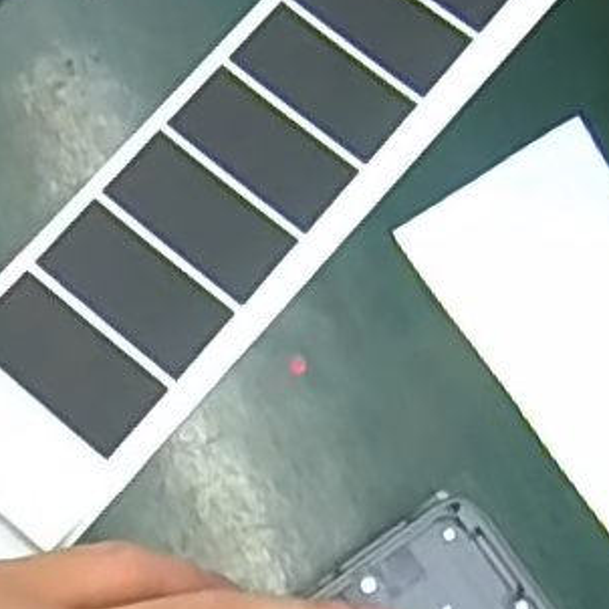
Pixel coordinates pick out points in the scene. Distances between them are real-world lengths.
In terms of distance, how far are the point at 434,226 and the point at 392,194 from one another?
15 millimetres

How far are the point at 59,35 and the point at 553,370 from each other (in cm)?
16.5

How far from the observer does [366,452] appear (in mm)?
308

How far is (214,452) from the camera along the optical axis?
0.990 ft

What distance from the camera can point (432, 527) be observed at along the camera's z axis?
0.27m

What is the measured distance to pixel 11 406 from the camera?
0.29 m

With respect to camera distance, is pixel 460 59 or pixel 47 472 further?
pixel 460 59

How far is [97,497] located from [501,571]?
99mm

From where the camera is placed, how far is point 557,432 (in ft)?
1.03

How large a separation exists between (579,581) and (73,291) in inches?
5.91

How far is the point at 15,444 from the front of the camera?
0.959ft

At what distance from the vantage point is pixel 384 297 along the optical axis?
318mm

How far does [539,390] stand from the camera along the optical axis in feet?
1.04

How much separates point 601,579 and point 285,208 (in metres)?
0.13

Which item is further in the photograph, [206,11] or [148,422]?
[206,11]

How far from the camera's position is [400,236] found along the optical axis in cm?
31.9

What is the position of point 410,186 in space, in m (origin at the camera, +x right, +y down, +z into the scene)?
(0.029, -0.033, 0.325)

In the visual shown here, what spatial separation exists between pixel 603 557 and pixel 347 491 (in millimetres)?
67

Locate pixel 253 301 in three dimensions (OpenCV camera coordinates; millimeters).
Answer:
(-14, -1, 312)

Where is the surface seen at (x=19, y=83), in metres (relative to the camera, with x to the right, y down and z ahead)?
(-0.080, -0.062, 0.322)
